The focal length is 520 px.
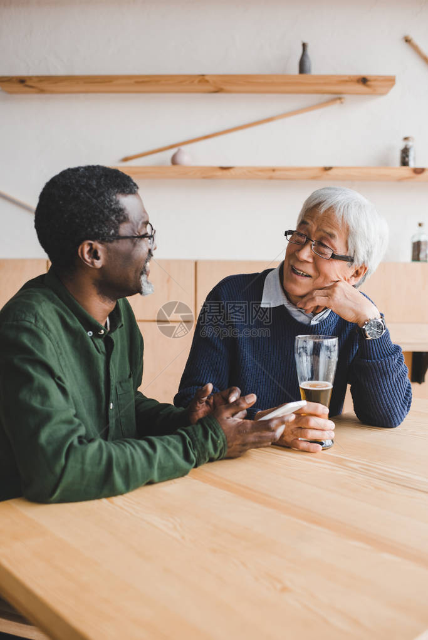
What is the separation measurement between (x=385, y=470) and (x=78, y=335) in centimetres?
63

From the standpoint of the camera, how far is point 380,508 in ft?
2.55

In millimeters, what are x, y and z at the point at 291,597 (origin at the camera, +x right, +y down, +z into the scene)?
(80, 288, 544)

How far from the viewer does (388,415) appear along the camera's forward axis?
1.24 m

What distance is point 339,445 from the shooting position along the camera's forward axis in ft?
3.57

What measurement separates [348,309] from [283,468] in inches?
22.4

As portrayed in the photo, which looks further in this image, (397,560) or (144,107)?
(144,107)

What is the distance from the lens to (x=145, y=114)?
3.41m

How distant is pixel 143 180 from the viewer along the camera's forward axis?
3.45 m

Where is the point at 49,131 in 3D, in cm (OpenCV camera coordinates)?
(-108, -124, 345)

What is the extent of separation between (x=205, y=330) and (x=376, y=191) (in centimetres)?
235

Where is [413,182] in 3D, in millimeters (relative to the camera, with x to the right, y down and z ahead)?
(1294, -895, 3408)

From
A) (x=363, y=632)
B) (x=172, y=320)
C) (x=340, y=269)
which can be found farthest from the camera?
(x=172, y=320)

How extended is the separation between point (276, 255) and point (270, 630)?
3.11 metres

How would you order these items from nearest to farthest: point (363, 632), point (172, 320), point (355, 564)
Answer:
point (363, 632) → point (355, 564) → point (172, 320)

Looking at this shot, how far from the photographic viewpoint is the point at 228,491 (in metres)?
0.83

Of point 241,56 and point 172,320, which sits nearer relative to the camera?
point 172,320

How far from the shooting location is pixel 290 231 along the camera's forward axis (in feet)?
4.92

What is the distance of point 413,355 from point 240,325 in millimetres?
1820

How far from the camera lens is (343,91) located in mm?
3246

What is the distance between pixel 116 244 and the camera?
112 cm

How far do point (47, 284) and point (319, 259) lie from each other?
75cm
